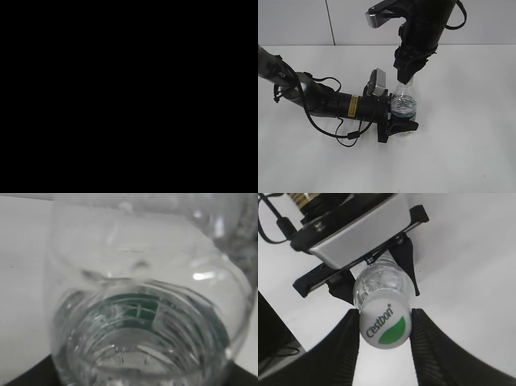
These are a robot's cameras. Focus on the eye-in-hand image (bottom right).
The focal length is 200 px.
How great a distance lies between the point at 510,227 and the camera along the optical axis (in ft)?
0.876

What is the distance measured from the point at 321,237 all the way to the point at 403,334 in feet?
0.246

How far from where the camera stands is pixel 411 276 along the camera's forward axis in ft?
0.721

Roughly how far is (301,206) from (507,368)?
0.358m

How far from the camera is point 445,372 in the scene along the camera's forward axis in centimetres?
6.2

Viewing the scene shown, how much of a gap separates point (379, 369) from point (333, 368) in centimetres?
27.7

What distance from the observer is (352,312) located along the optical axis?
111 mm

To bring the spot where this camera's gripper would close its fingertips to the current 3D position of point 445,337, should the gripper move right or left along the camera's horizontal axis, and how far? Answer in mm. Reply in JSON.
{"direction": "right", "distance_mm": 26}

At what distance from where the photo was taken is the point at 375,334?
0.111m

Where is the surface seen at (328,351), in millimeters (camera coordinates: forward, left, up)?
(75, 23, -26)

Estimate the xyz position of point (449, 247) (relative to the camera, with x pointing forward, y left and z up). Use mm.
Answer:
(276, -85, 48)

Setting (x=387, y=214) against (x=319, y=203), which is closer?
(x=387, y=214)

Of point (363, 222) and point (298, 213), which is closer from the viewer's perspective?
point (363, 222)

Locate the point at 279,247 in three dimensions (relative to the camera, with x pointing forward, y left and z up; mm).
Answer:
(282, 154, 49)

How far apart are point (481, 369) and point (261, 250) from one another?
1.027 feet

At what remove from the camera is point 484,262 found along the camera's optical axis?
27.9 cm

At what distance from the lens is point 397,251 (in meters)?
0.204

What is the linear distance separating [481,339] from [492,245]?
0.140 m

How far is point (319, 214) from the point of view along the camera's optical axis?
173 millimetres

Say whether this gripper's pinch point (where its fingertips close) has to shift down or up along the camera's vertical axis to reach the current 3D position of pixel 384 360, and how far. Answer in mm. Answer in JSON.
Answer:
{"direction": "down", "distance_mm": 99}

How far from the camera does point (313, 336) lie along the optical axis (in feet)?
1.017

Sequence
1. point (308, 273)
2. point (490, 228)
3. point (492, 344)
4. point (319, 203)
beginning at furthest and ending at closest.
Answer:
1. point (492, 344)
2. point (490, 228)
3. point (308, 273)
4. point (319, 203)

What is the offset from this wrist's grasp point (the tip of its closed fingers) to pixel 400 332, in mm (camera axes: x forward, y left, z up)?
(-11, -8, -2)

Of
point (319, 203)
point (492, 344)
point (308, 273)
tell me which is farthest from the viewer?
point (492, 344)

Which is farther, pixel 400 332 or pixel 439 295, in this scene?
pixel 439 295

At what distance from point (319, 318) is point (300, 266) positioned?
0.271 ft

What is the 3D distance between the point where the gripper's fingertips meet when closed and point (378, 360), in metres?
0.219
